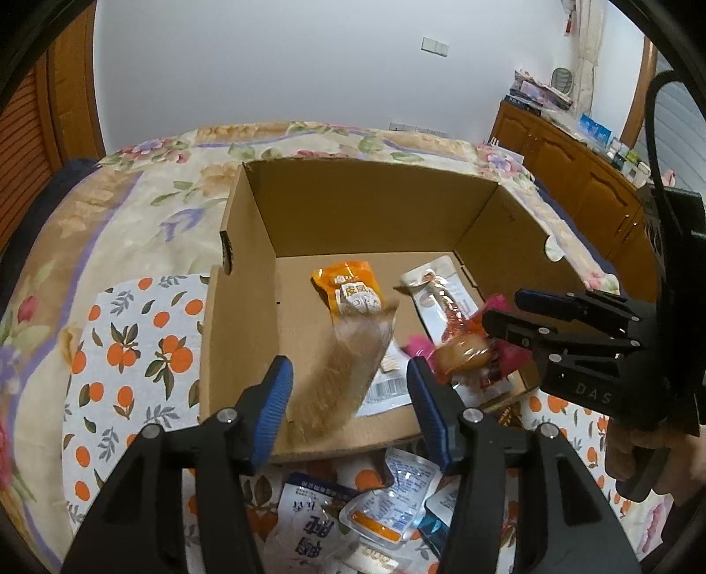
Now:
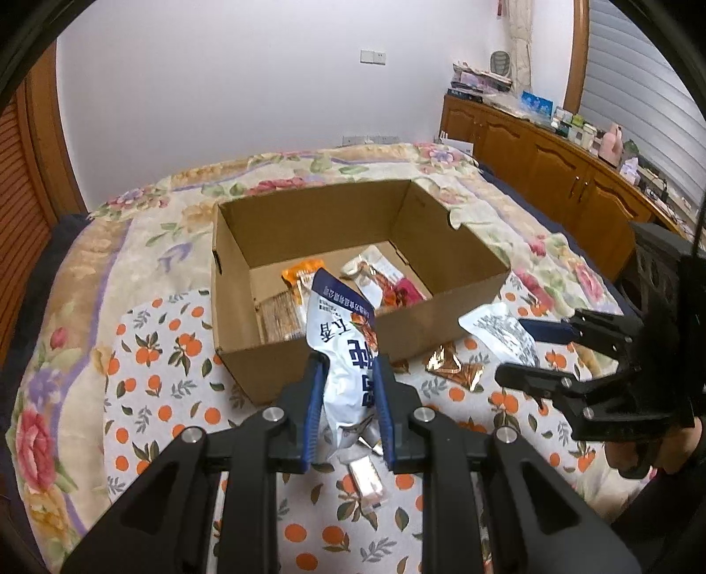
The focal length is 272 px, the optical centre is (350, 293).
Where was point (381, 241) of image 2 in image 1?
[444, 251]
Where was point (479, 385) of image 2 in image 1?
hidden
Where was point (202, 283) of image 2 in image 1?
[207, 265]
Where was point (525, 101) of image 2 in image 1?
[583, 124]
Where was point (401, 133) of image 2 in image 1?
[452, 131]
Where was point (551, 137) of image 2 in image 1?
[607, 168]
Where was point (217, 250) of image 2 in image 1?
[227, 230]
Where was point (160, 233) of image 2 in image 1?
[171, 192]
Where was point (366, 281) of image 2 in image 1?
[430, 301]
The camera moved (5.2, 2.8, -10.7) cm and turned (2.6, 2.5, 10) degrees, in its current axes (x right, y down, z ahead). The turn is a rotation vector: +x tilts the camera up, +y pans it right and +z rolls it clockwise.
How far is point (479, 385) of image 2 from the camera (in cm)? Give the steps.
Same point in image 1: hidden, so can't triangulate
Depth by eye ≈ 30.5 cm
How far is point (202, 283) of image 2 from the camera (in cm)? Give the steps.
Same point in image 1: (207, 265)
Lens distortion: too large to triangulate
Depth by eye ≈ 42.9 cm
